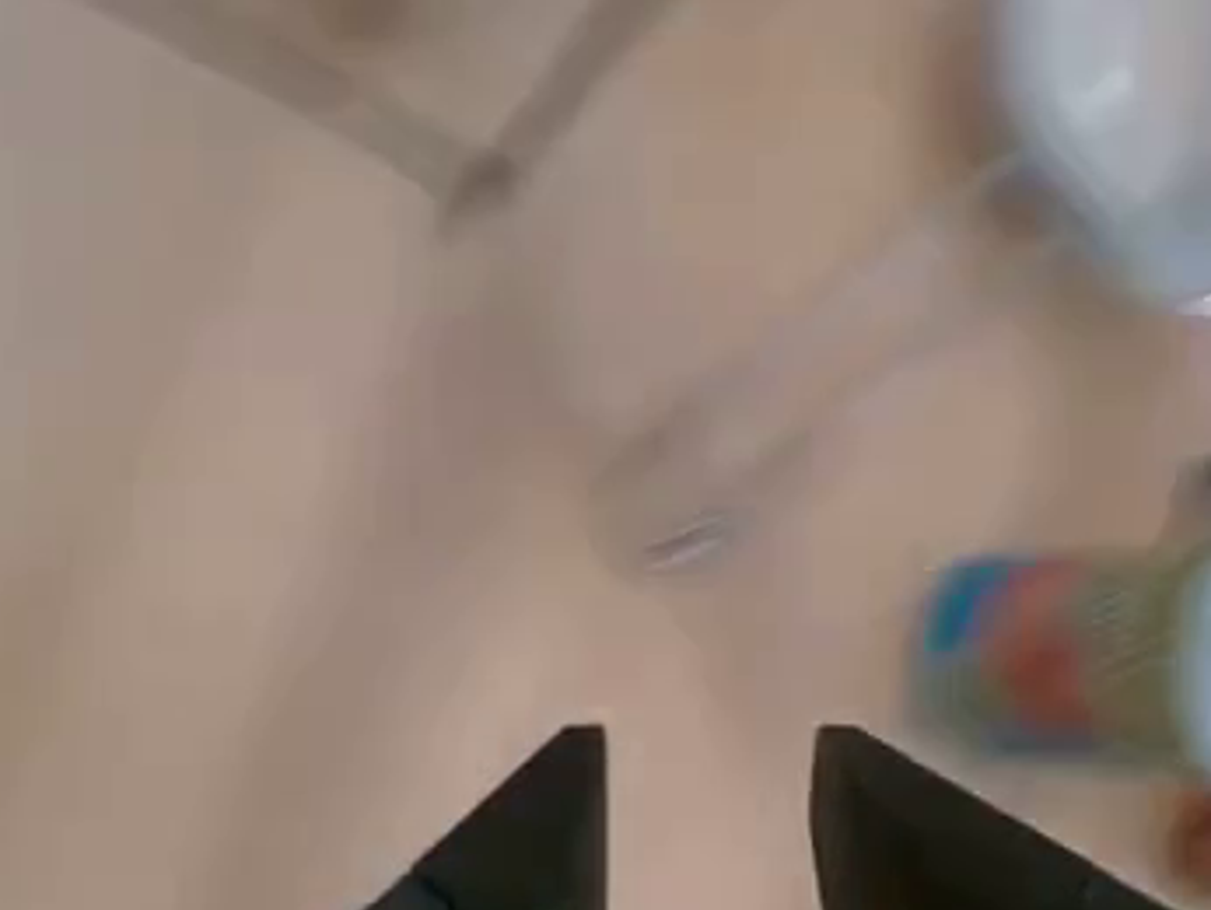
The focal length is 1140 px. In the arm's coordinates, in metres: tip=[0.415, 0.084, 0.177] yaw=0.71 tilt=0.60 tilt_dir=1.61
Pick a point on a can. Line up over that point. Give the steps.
Can: at (1128, 659)
Spot straight below the gripper: (329, 751)
Gap right in the image ≈ 0.189 m
Gap up in the image ≈ 0.025 m
Image right, in the arm's axes = (cos(yaw), sin(yaw)) = (cos(0.71), sin(0.71)) = (0.758, 0.652)
Image up, in the arm's axes = (-sin(yaw), cos(yaw)) = (-0.652, 0.758)
Move = gap right * image right + gap up * image up = 0.189 * (0.758, 0.652) + 0.025 * (-0.652, 0.758) = (0.127, 0.142) m
New position = tip + move = (0.415, 0.084) + (0.127, 0.142) = (0.542, 0.226) m
Distance to move = sqrt(0.127^2 + 0.142^2) = 0.191 m
Already lined up (within 0.02 m)? 0.191 >= 0.02, so no
